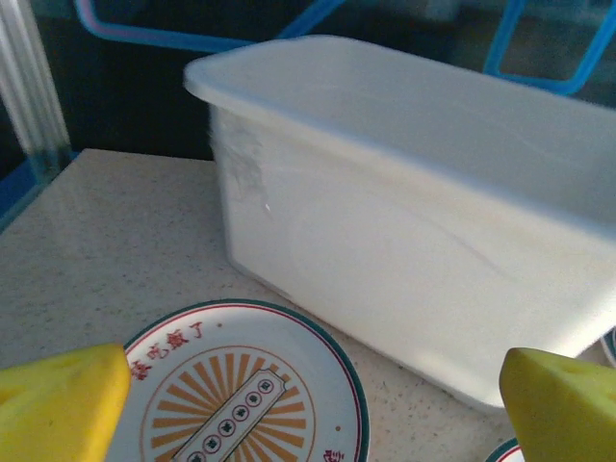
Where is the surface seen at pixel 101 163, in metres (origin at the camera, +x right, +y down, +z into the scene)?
(-0.264, -0.086, 0.475)

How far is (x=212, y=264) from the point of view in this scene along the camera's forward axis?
361 millimetres

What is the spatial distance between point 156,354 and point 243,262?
0.11 m

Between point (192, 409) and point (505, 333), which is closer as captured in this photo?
point (505, 333)

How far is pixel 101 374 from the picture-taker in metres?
0.08

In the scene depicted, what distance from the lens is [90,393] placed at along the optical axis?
0.08 metres

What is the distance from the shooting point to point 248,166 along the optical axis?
0.27 metres

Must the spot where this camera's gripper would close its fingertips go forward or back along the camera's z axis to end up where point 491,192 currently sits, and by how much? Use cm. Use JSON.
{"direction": "forward", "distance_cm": 7.9}

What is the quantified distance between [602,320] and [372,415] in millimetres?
155

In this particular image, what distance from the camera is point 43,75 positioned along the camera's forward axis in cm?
43.8

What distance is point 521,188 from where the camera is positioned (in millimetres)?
363

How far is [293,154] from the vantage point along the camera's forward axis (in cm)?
23.5

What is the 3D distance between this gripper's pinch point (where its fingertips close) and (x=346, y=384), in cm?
19.0

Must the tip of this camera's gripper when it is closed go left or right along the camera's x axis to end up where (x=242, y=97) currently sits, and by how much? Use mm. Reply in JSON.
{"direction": "left", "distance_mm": 41}

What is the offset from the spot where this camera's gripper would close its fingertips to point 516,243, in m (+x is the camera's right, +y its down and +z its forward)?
(0.102, -0.028, 0.091)

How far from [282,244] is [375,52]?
234 mm

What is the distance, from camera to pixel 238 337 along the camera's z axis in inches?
11.62

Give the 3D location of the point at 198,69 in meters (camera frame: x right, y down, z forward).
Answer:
(-0.076, -0.112, 0.259)

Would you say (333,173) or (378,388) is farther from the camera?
(378,388)

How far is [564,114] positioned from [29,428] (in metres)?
0.39

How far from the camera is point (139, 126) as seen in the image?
48.9cm

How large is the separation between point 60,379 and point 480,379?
25.8 centimetres

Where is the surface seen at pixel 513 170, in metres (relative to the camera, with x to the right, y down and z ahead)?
(0.199, -0.058, 0.361)

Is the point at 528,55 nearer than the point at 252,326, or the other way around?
the point at 252,326

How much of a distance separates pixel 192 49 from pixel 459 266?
388 millimetres

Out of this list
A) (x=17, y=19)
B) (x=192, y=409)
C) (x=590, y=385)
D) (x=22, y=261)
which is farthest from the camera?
(x=17, y=19)

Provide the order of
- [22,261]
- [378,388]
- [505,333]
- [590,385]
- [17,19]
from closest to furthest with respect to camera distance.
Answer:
[590,385] → [505,333] → [378,388] → [22,261] → [17,19]
